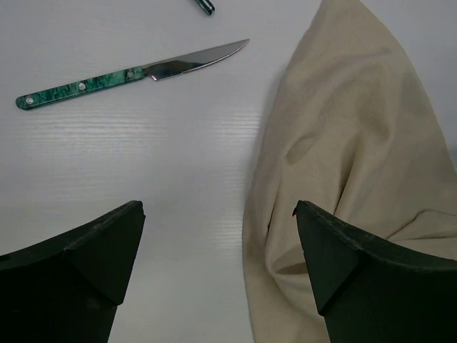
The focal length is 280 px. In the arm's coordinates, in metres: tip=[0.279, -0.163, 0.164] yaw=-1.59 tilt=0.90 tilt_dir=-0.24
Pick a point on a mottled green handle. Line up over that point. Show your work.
Mottled green handle: pixel (43, 98)
Spot straight below the gripper: (186, 188)
Error right in the image ≈ -0.133 m
Error up in the image ≈ 0.087 m
Image right, in the arm's axes = (cos(yaw), sin(yaw)) = (cos(-1.59), sin(-1.59)) = (-0.019, -1.000)
Image up, in the arm's axes = (-sin(yaw), cos(yaw)) = (1.000, -0.019)
Move = error right · image right + error up · image up = -0.133 · (-0.019, -1.000) + 0.087 · (1.000, -0.019) = (0.090, 0.131) m
Goal = tip + move = (0.279, -0.163) + (0.090, 0.131) = (0.369, -0.032) m
Length of the move = √(0.090² + 0.131²) = 0.159 m
Already lined up (within 0.02 m)? 0.159 ≥ 0.02, so no
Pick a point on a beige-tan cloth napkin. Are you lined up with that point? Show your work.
Beige-tan cloth napkin: pixel (353, 146)
Spot straight below the gripper: (186, 188)
Error right in the image ≈ 0.207 m
Error up in the image ≈ 0.050 m
Image right, in the arm's axes = (cos(yaw), sin(yaw)) = (cos(-1.59), sin(-1.59)) = (-0.019, -1.000)
Image up, in the arm's axes = (-sin(yaw), cos(yaw)) = (1.000, -0.019)
Move = error right · image right + error up · image up = 0.207 · (-0.019, -1.000) + 0.050 · (1.000, -0.019) = (0.046, -0.208) m
Goal = tip + move = (0.279, -0.163) + (0.046, -0.208) = (0.325, -0.371) m
Length of the move = √(0.046² + (-0.208)²) = 0.213 m
Lined up (within 0.02 m)? 0.213 ≥ 0.02, so no
